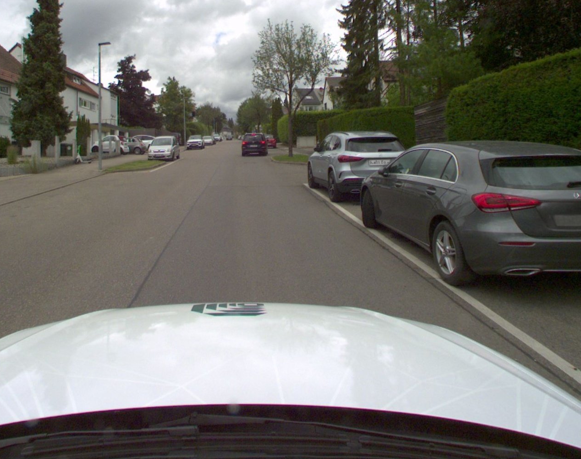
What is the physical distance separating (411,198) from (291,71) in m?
17.7

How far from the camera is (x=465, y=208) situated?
183 inches

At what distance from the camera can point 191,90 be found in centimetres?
6583

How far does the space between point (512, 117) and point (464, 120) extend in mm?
1855

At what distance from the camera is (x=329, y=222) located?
800 cm

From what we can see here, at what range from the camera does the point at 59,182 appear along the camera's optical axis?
15028 millimetres

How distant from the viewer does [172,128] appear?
6435 cm

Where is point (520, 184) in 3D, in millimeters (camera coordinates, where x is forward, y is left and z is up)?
(4596, -2134, 455)

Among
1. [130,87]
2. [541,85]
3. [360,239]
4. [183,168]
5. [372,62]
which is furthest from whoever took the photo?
[130,87]

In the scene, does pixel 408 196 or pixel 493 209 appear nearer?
pixel 493 209

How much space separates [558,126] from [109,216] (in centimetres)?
828

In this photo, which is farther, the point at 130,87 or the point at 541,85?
the point at 130,87

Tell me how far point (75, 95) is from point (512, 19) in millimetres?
41470

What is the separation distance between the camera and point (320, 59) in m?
22.9

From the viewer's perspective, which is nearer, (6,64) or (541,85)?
(541,85)

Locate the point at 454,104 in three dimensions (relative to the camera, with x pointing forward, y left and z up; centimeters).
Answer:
(1171, -414, 318)

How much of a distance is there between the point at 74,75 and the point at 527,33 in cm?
4271

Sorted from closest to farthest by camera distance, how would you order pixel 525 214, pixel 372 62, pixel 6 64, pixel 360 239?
pixel 525 214 < pixel 360 239 < pixel 372 62 < pixel 6 64

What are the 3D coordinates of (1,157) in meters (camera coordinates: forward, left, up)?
(21.68, 15.51, 3.58)

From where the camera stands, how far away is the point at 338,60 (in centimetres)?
2363

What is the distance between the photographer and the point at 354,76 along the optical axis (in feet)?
87.4

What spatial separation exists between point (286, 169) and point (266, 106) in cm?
5876

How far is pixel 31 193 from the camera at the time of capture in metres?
12.2
